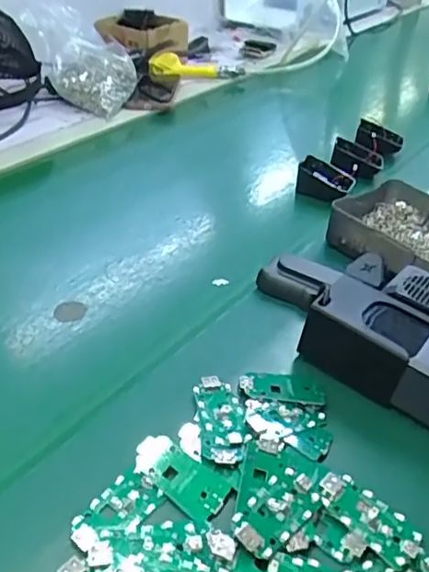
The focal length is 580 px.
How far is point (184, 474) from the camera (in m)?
0.369
